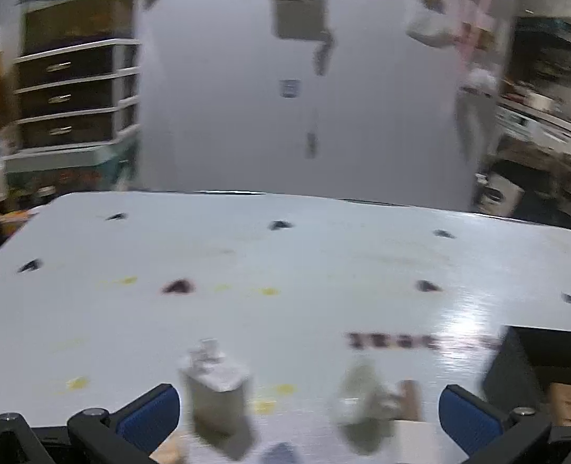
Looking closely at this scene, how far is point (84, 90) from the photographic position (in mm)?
894

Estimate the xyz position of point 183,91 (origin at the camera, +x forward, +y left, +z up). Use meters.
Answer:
(1.116, 0.309, 0.432)

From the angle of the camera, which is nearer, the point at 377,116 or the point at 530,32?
the point at 377,116

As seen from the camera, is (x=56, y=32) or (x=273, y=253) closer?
(x=273, y=253)

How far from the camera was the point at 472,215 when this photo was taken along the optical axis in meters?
0.654

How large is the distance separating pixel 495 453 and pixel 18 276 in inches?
20.01

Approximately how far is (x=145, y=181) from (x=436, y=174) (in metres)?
0.935

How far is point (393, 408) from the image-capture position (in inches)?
9.93

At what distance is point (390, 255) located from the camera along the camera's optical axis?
19.70 inches

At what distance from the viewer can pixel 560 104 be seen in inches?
97.98

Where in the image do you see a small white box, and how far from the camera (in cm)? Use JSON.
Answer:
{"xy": [417, 444], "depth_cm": 22.5}

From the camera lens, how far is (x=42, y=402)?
252mm

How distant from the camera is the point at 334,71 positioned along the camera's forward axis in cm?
108.9

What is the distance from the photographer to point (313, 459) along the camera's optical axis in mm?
235

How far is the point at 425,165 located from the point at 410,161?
0.050 m

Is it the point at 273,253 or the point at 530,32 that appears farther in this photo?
the point at 530,32

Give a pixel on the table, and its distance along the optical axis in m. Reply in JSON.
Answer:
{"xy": [310, 270], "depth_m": 0.456}

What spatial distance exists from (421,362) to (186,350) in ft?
0.688

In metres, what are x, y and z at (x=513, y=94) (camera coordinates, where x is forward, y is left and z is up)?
(2.623, -1.762, 1.172)
